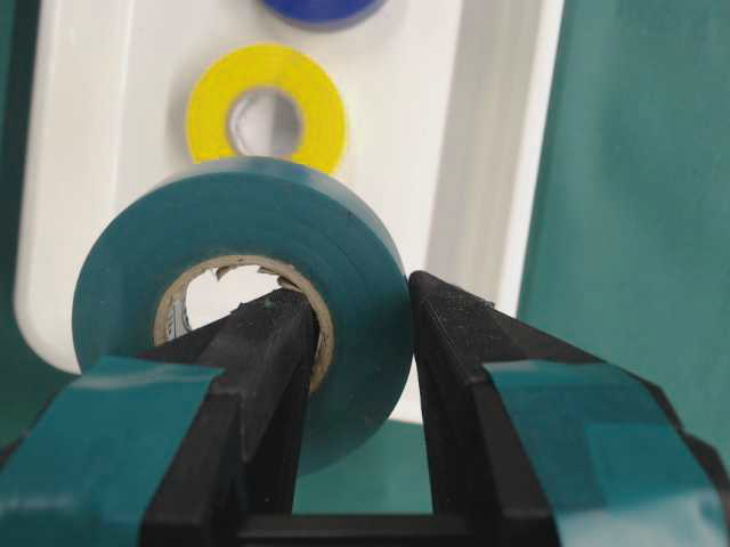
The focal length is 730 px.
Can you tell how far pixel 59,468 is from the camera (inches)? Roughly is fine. ~3 inches
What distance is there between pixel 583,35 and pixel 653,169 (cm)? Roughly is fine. ~7 centimetres
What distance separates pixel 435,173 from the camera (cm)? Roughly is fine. ~36 centimetres
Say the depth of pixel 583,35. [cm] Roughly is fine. ~35 centimetres
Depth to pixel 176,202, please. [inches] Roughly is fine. ~5 inches
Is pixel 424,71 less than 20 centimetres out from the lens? no
